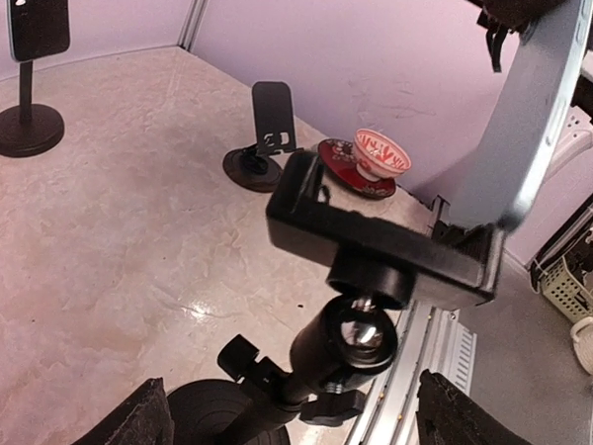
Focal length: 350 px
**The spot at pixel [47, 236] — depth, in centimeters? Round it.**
29 centimeters

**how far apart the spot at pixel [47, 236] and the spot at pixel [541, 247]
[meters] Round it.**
0.87 meters

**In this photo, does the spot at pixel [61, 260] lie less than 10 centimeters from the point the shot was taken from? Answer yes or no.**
no

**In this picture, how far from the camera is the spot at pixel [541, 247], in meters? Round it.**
0.65 meters

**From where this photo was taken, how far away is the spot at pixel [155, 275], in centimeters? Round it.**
32 centimeters

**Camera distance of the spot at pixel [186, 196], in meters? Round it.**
0.41 meters

